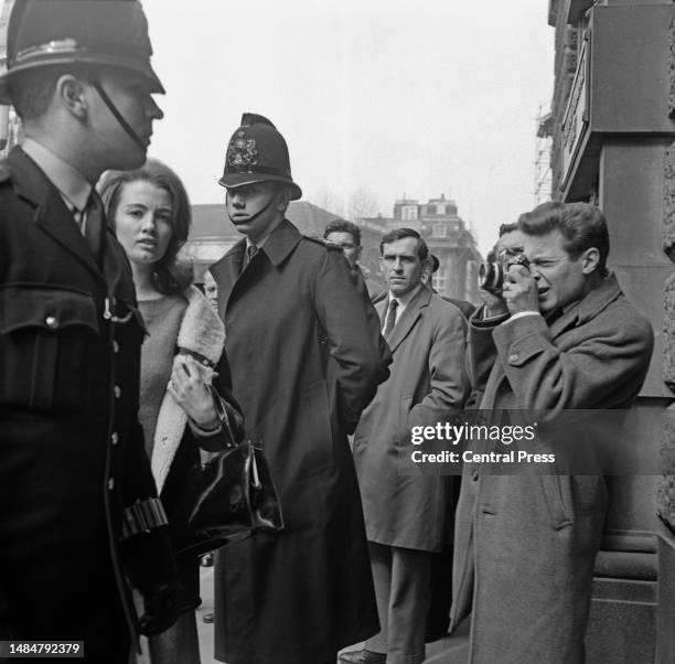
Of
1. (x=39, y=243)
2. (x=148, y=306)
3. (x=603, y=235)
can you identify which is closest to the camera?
(x=39, y=243)

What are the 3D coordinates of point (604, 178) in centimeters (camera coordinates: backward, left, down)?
(-409, -94, -54)

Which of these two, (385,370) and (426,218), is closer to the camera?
(385,370)

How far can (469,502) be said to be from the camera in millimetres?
3262

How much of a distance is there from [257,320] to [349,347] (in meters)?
0.28

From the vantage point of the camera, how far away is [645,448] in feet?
12.2

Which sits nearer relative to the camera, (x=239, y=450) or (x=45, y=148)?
(x=45, y=148)

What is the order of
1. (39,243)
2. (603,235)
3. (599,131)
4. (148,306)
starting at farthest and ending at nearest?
(599,131), (603,235), (148,306), (39,243)

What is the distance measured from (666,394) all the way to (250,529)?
6.53 ft

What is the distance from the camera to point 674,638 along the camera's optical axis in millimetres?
3449

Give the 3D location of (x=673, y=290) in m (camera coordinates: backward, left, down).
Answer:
(-3.66, -1.06, -0.13)

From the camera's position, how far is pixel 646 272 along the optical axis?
3.95m

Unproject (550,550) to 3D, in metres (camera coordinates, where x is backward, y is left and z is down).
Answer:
(-2.93, -0.54, 0.55)

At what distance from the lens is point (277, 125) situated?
304cm

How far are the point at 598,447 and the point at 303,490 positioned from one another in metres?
0.80

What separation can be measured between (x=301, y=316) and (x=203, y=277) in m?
0.30

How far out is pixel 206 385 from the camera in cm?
262

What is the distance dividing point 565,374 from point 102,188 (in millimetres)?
1280

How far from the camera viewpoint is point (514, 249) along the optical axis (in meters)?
3.17

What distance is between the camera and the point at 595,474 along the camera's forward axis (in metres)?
2.99

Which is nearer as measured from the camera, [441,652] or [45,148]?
[45,148]

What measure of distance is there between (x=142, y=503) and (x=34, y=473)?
0.30 metres

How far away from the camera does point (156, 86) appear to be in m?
2.04
